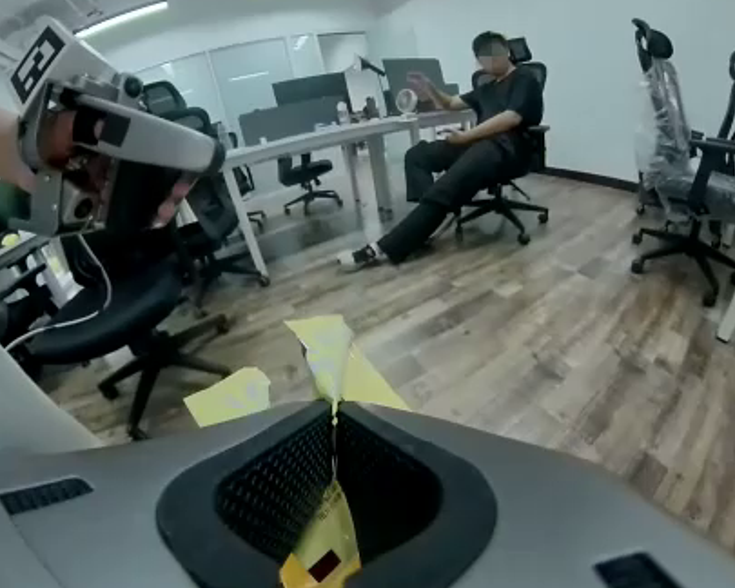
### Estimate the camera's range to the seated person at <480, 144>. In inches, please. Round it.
approx. 49 in

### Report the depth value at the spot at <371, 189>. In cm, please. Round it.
approx. 301 cm

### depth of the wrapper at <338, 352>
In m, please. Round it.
approx. 0.13 m

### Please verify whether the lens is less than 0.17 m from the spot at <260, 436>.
yes

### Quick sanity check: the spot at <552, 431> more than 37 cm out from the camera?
yes

